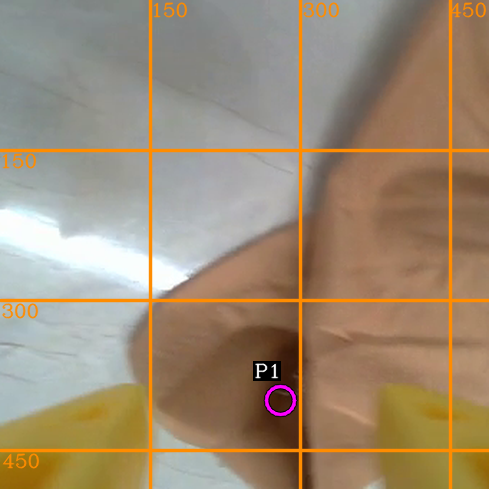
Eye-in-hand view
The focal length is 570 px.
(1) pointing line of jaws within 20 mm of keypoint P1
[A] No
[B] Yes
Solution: A
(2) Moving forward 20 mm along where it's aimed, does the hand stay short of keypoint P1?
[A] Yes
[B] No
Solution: A
